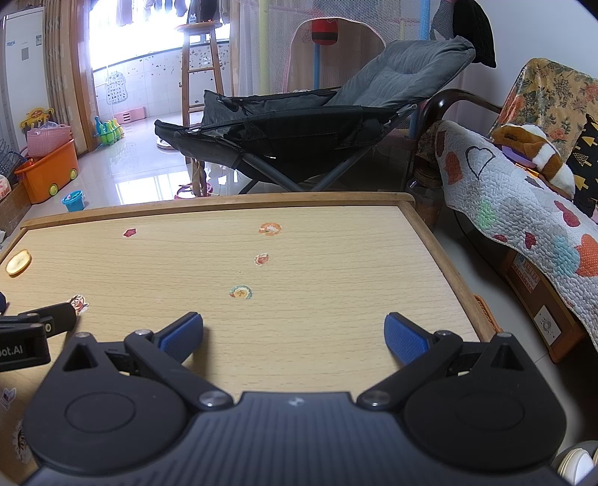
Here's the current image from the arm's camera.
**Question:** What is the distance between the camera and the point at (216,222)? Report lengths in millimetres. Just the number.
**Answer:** 244

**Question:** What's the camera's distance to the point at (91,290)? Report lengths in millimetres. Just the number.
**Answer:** 174

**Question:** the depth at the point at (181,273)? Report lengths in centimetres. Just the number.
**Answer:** 19.3

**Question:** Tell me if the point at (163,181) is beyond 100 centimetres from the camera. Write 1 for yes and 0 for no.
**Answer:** 1

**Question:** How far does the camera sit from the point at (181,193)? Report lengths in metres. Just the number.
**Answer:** 1.108

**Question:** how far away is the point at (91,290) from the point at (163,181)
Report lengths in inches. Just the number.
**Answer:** 58.5

